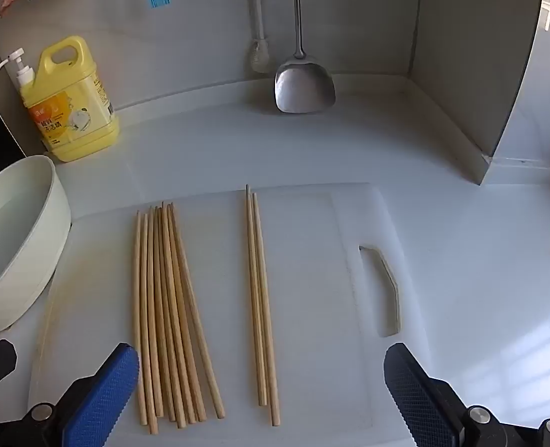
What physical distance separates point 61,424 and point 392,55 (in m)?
0.641

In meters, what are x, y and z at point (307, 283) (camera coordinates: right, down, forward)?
(0.030, 0.054, 0.277)

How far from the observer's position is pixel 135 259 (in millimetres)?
299

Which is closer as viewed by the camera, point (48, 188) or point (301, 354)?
point (301, 354)

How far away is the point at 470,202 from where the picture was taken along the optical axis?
351mm

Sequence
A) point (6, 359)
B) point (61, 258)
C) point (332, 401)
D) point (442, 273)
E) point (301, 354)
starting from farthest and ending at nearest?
point (61, 258), point (442, 273), point (301, 354), point (332, 401), point (6, 359)

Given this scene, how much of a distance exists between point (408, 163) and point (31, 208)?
1.860 ft

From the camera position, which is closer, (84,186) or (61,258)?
(61,258)

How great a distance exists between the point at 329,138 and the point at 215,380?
13.94 inches

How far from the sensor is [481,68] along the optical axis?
0.324 m

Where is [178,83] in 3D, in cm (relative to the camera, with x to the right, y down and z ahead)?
(-16.9, -25.9, 50.0)

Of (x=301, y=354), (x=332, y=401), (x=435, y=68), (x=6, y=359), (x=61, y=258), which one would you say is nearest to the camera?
(x=6, y=359)

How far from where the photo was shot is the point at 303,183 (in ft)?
1.225

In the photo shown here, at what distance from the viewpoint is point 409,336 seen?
0.787ft

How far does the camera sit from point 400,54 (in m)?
0.491

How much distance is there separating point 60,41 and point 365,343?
571mm

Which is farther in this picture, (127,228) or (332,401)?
(127,228)

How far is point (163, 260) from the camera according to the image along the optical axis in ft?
0.973

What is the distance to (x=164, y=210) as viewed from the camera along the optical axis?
0.335 m

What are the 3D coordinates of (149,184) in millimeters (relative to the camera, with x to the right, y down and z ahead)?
(-171, -58, 399)

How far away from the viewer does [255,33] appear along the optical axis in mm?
446

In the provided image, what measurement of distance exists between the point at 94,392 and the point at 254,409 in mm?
171

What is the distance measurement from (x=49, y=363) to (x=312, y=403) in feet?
0.874
